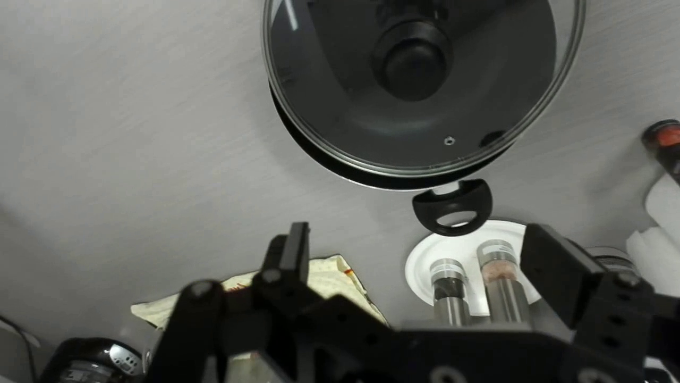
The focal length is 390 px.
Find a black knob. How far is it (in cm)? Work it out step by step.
Location: (414, 71)
Edge pixels: (400, 98), (428, 42)
Span in the image = √((428 - 400)² + (98 - 42)²) = 63 px
True span ≈ 4.3 cm
Distance = focal length × true span / span in the image = 390 × 4.3 / 63 = 26.6 cm
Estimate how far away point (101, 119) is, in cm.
54.3
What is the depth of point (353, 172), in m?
0.460
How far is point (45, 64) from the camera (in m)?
0.496
